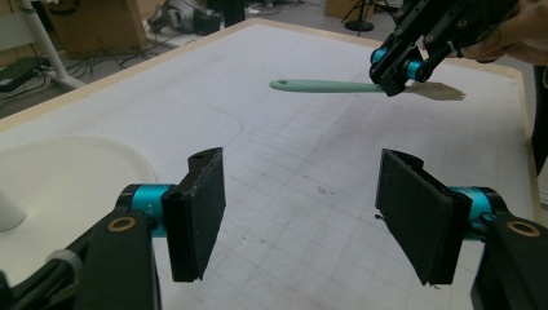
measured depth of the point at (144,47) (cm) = 211.4
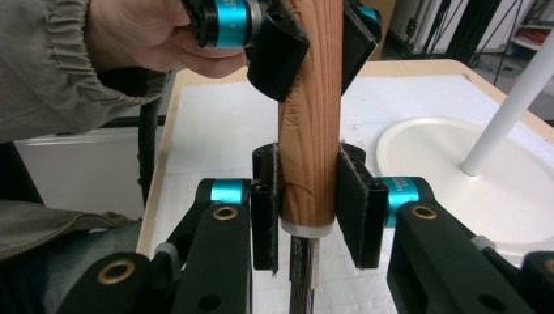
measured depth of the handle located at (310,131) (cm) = 8.3
